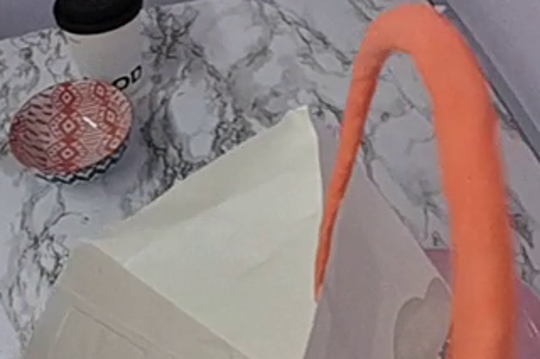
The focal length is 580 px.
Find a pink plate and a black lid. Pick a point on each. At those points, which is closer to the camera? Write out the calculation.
Pink plate: at (70, 130), depth: about 55.7 cm
Black lid: at (100, 0), depth: about 50.3 cm
Compare the depths: 50.3 < 55.7
Answer: black lid
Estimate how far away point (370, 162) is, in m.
0.55
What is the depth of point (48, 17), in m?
0.71
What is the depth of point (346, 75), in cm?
61.6
